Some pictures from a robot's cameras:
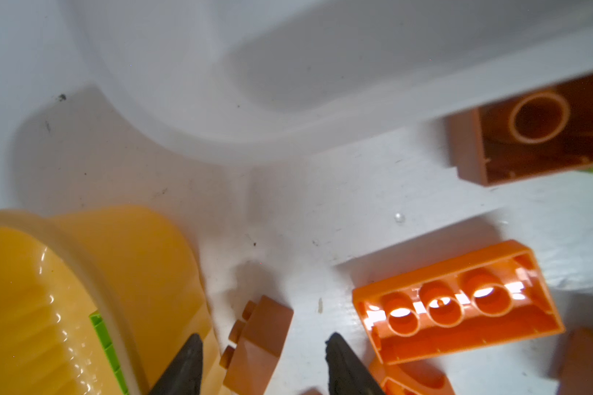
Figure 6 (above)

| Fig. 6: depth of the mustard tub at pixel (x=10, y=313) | 6.8 in |
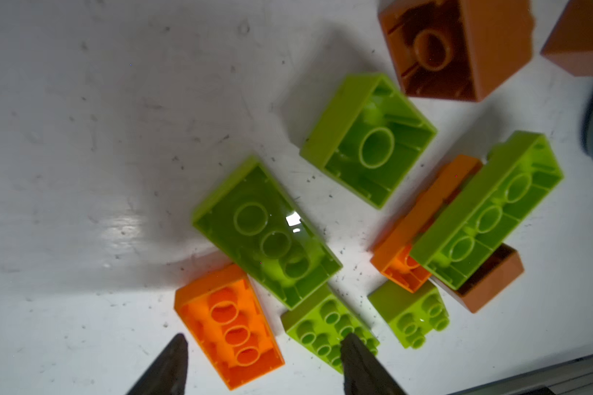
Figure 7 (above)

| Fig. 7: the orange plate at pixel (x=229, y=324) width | 1.3 in |
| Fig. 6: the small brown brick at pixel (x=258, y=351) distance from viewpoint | 4.3 in |
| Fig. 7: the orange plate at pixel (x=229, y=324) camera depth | 4.5 in |
